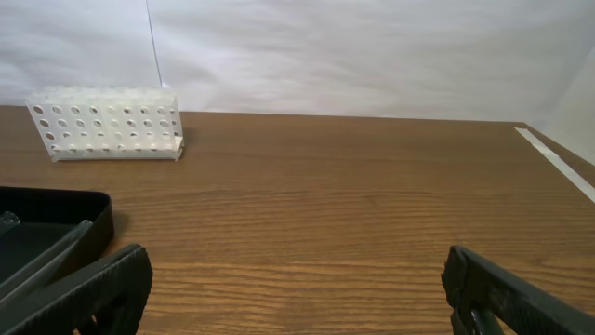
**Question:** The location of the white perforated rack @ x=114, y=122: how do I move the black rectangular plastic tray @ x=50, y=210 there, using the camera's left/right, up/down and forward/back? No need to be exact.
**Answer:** right by 0 inches, up by 4 inches, forward by 4 inches

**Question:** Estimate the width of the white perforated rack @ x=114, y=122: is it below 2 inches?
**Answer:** no

